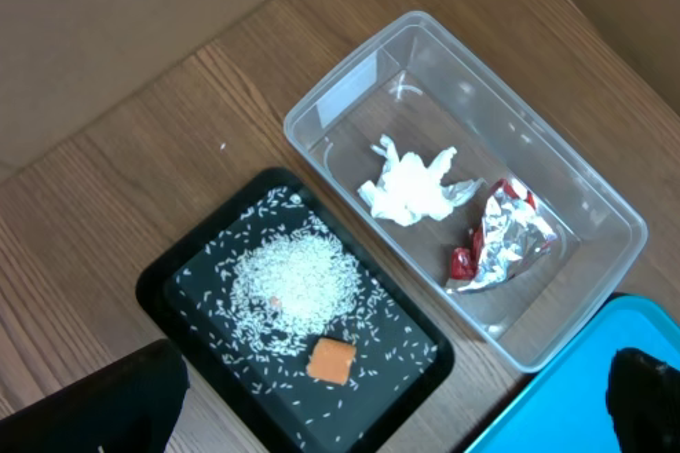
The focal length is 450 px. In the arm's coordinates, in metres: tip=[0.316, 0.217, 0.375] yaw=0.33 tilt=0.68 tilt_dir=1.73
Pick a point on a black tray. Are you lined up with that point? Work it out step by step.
Black tray: pixel (358, 412)
Going straight down, the gripper lands at: (346, 313)
Error right in the picture ≈ 0.016 m
Error up in the picture ≈ -0.096 m
Picture right, in the arm's axes = (cos(yaw), sin(yaw)) = (cos(0.33), sin(0.33)) = (0.946, 0.324)
Picture up, in the arm's axes = (-sin(yaw), cos(yaw)) = (-0.324, 0.946)
Move = error right × picture right + error up × picture up = 0.016 × (0.946, 0.324) + (-0.096) × (-0.324, 0.946) = (0.046, -0.086) m
New position = tip + move = (0.316, 0.217) + (0.046, -0.086) = (0.362, 0.131) m
Distance to move = √(0.046² + (-0.086)²) = 0.098 m
Lined up (within 0.02 m)? 0.098 ≥ 0.02, so no
